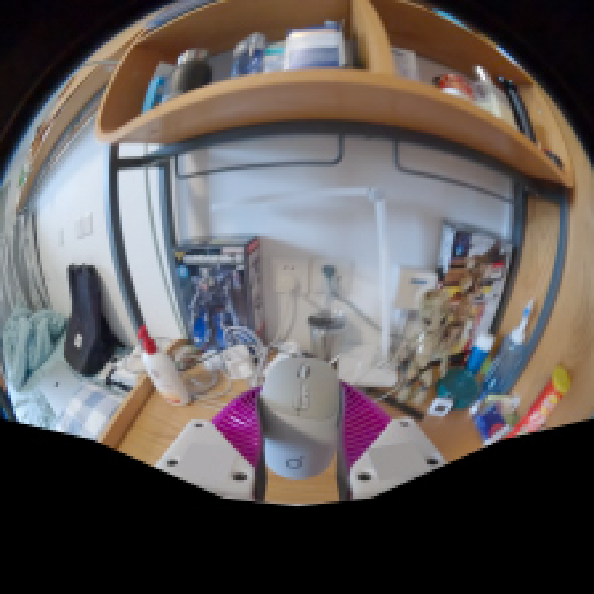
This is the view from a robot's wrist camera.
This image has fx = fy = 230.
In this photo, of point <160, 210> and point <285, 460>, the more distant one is point <160, 210>.
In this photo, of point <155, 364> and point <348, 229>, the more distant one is point <348, 229>.
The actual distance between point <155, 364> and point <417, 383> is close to 541 millimetres.
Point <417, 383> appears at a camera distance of 431 millimetres.
